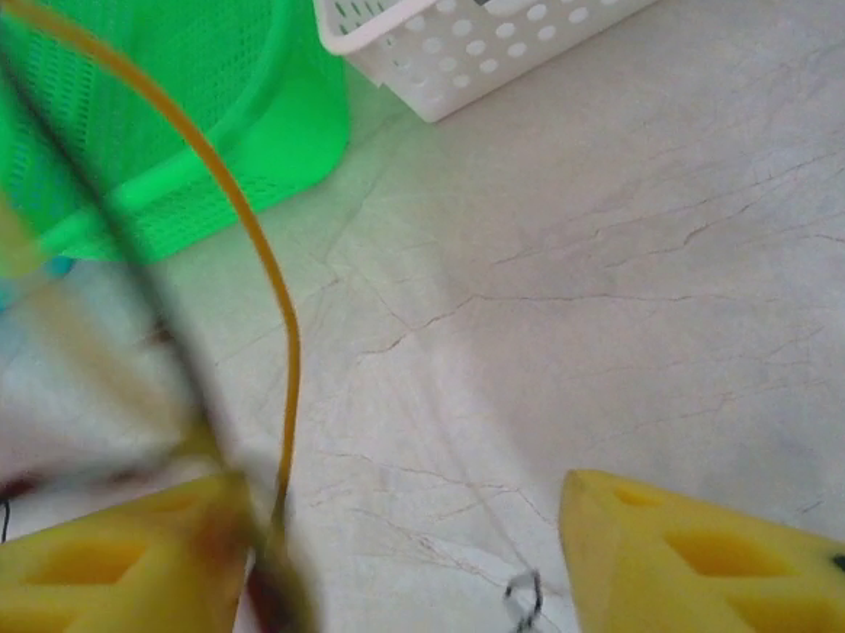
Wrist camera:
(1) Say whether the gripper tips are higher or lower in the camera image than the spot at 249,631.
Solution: higher
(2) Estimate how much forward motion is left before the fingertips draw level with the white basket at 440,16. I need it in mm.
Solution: 183mm
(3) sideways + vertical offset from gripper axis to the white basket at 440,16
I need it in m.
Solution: right: 0.016m; up: 0.069m
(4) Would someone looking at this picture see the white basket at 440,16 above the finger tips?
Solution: yes
